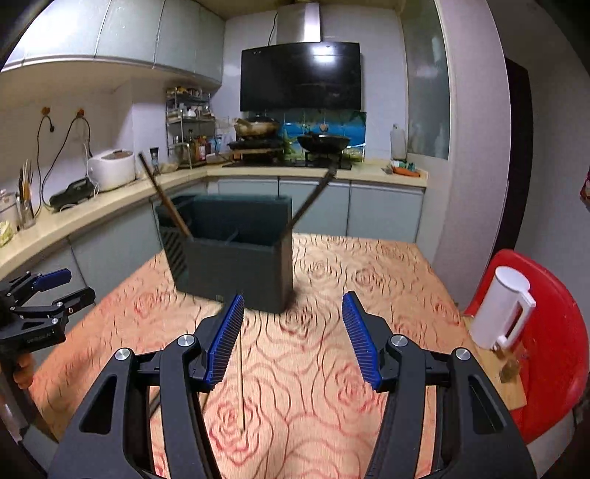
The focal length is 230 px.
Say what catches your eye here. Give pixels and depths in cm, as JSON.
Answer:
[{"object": "thin stick", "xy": [241, 386], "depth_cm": 21.4}, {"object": "holder", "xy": [236, 258], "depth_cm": 30.0}, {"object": "dark utensil", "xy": [313, 195], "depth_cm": 22.8}, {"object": "wooden utensil", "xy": [164, 196], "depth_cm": 26.6}]

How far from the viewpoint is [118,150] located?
2.802ft

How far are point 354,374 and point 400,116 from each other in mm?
1624

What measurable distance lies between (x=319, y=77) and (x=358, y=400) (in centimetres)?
161.2

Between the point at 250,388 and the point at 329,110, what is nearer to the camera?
the point at 250,388

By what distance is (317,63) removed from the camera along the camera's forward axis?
1155 mm

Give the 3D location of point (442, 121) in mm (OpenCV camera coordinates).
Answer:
(639, -515, 715)

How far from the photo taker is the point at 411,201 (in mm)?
1009

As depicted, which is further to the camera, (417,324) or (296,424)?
(417,324)

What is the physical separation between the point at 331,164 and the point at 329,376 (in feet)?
3.809

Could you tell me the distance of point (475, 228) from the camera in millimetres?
719

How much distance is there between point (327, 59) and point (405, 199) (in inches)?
41.39

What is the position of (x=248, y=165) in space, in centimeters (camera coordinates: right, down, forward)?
(-25.1, -42.8, 121.0)

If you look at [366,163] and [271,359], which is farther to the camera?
[366,163]

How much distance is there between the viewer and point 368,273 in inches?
17.01

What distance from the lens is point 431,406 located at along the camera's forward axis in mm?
170

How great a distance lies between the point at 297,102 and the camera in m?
1.314

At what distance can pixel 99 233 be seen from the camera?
57.9 centimetres
